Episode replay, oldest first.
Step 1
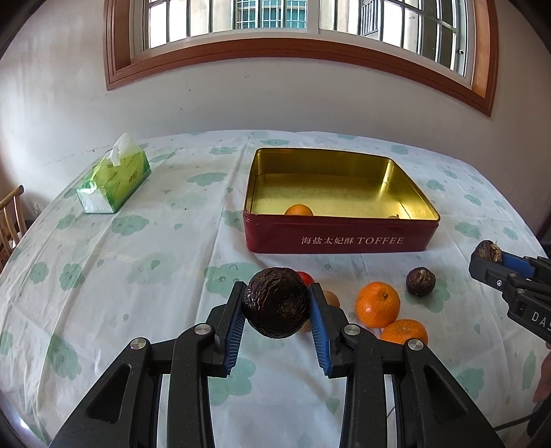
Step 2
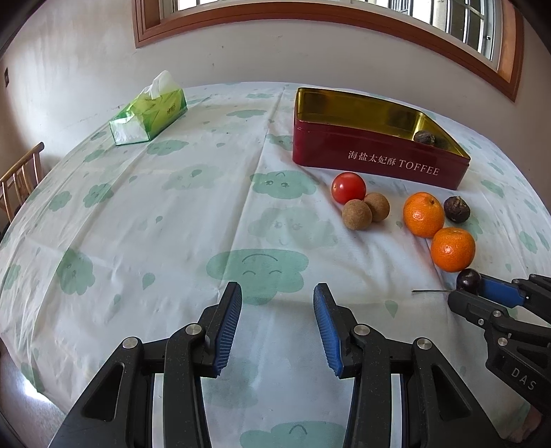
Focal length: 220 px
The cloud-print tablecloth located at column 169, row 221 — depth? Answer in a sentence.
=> Looking through the camera, the cloud-print tablecloth located at column 169, row 221 is about 17.8 centimetres away.
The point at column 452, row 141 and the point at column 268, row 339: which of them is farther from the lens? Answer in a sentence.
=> In this photo, of the point at column 452, row 141 and the point at column 268, row 339, the more distant one is the point at column 452, row 141.
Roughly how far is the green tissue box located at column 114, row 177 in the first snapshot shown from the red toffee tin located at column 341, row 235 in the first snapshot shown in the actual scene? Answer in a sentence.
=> From the green tissue box located at column 114, row 177 in the first snapshot shown to the red toffee tin located at column 341, row 235 in the first snapshot shown it is 35.6 centimetres.
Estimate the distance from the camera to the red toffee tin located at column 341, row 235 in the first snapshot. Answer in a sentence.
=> Relative to the camera, the red toffee tin located at column 341, row 235 in the first snapshot sits at a depth of 21.7 centimetres.
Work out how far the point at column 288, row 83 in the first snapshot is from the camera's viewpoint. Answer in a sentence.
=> In camera coordinates, the point at column 288, row 83 in the first snapshot has a depth of 57.3 centimetres.
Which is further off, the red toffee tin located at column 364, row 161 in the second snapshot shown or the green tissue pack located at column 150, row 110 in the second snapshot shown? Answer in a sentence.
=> Ranking the red toffee tin located at column 364, row 161 in the second snapshot shown and the green tissue pack located at column 150, row 110 in the second snapshot shown by depth, the farther comes out as the green tissue pack.
